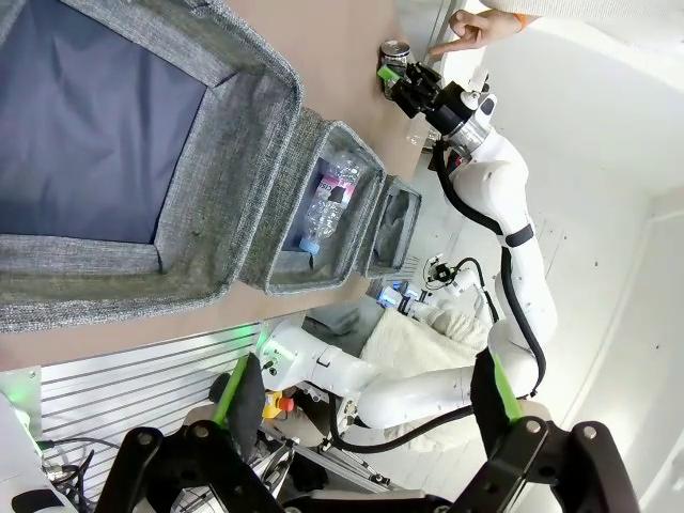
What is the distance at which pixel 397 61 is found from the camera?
61.4 centimetres

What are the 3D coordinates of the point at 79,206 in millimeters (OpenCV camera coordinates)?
(-209, -44, 252)

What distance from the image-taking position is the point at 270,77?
32.3cm

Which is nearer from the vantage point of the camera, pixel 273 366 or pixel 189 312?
pixel 189 312

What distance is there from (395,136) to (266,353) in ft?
2.055

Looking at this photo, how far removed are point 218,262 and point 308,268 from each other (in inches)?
12.98

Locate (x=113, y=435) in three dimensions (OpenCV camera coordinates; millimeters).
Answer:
(-413, 307, 554)

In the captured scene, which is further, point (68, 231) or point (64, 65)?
point (68, 231)

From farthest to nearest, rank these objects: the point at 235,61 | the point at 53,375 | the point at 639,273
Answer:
the point at 639,273 → the point at 53,375 → the point at 235,61

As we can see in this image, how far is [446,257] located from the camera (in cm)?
365.3

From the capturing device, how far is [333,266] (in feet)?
2.258

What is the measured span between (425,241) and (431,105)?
312.7 cm

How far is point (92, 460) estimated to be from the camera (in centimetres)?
50.5

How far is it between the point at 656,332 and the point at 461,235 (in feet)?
6.632

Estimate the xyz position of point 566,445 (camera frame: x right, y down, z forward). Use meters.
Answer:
(0.066, 0.055, 0.094)

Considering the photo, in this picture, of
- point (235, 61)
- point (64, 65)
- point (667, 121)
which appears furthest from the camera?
point (667, 121)

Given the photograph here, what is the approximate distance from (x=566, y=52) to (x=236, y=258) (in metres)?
2.272

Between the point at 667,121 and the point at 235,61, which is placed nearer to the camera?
the point at 235,61

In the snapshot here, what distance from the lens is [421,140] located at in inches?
41.84

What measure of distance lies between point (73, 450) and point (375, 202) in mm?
678

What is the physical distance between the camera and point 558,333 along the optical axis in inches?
128.80

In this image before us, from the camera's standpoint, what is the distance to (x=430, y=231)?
370.3 cm

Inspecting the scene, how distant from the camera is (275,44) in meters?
0.387
